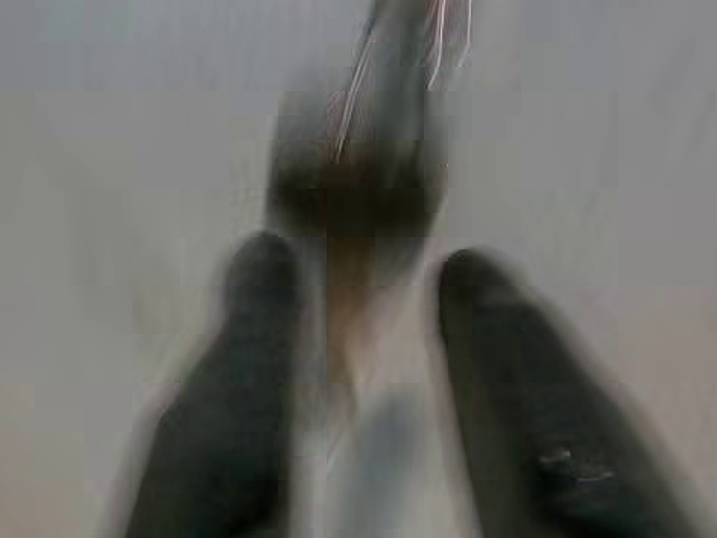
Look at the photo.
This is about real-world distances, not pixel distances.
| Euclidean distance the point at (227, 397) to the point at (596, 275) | 0.08 m |
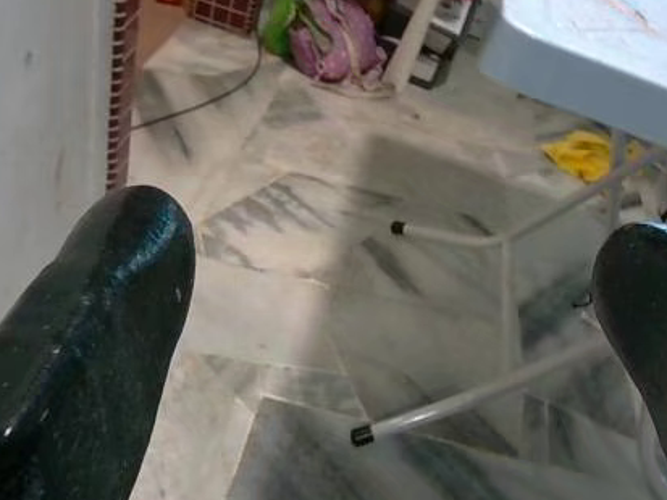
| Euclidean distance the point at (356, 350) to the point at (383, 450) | 0.17 m |
